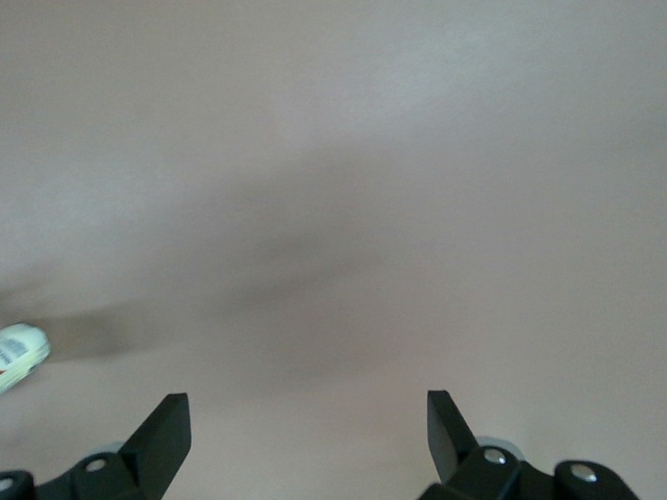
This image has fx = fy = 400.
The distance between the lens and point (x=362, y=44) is 45.3 cm.
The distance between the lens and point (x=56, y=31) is 47.4 cm.
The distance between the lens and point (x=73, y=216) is 54.3 cm.
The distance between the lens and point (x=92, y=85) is 49.0 cm.
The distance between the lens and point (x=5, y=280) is 58.0 cm.
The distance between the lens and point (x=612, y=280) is 51.1 cm.
